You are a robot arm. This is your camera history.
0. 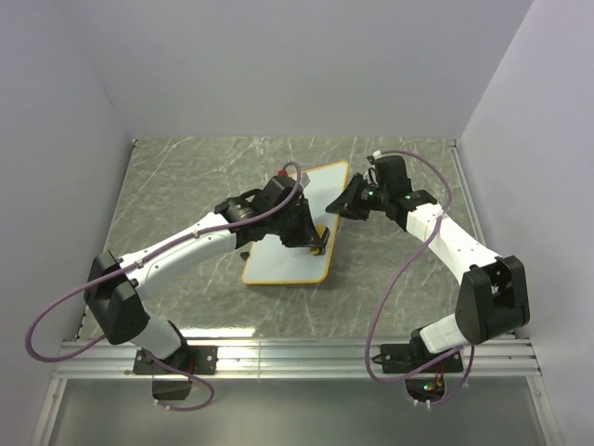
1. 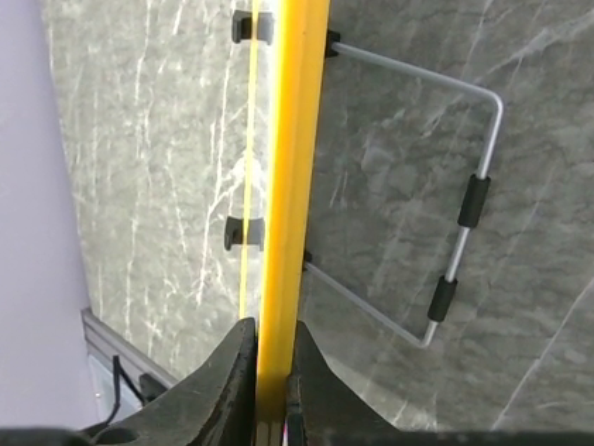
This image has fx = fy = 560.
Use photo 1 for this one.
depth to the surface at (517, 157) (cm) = 26.6
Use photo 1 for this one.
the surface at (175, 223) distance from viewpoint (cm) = 53.7
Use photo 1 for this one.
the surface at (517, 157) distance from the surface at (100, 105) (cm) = 47.4
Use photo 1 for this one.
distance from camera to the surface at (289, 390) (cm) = 9.2
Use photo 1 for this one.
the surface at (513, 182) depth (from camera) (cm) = 27.1
